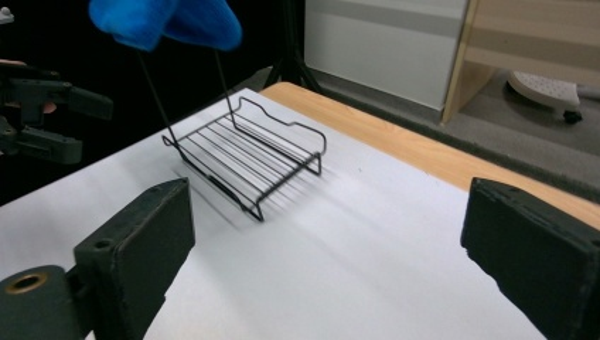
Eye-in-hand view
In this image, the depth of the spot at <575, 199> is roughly 0.379 m.
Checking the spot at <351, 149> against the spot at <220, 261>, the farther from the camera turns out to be the spot at <351, 149>.
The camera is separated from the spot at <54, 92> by 0.306 m.
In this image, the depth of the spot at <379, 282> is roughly 0.304 m.
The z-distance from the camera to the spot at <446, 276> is 0.302 m.
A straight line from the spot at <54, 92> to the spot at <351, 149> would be 0.363 m long.
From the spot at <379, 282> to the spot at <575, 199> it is 0.283 m.
